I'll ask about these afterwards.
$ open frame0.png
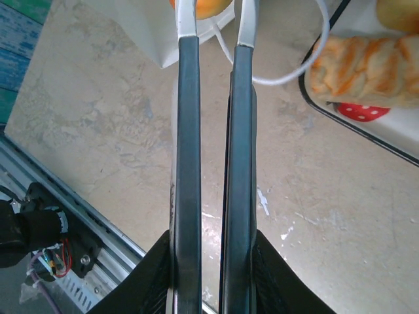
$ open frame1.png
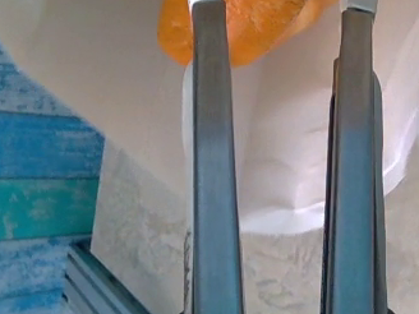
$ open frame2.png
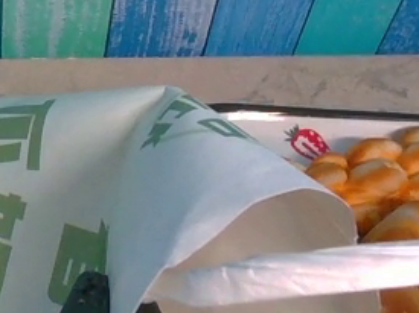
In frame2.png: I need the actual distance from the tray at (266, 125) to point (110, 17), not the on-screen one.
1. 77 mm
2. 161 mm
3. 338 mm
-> 2. 161 mm
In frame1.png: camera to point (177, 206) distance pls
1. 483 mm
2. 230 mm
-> 1. 483 mm
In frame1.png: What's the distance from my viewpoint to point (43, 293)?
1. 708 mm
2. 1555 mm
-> 1. 708 mm
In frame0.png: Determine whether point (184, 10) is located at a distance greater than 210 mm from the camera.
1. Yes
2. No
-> 2. No
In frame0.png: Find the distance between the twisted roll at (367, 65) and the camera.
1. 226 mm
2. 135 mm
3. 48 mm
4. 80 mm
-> 1. 226 mm
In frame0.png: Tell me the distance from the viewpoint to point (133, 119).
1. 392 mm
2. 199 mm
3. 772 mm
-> 1. 392 mm
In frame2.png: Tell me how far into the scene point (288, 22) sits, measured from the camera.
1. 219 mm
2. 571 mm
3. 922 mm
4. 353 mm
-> 2. 571 mm
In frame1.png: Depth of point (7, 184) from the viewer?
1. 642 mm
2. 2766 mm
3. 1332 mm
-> 1. 642 mm
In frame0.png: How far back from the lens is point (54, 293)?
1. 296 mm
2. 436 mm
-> 2. 436 mm
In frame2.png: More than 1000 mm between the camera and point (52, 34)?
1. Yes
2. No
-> 2. No
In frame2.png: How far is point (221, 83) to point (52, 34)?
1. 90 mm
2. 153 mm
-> 2. 153 mm
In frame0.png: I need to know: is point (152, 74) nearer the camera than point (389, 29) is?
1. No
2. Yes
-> 1. No
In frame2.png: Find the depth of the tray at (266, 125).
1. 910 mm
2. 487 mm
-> 2. 487 mm
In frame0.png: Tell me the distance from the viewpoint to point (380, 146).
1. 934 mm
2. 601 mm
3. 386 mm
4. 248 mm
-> 4. 248 mm
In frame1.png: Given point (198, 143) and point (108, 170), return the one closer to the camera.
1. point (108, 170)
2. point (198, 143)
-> 2. point (198, 143)
